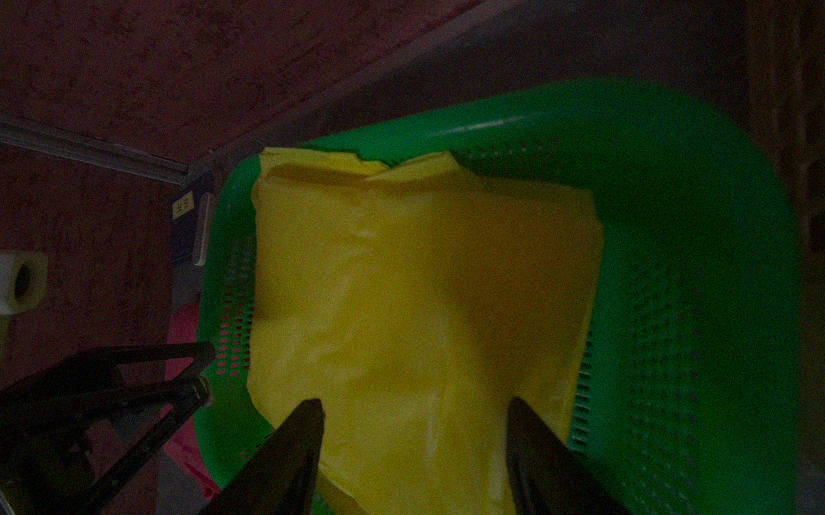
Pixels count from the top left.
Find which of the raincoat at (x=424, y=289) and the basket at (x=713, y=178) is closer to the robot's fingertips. The raincoat is closer.
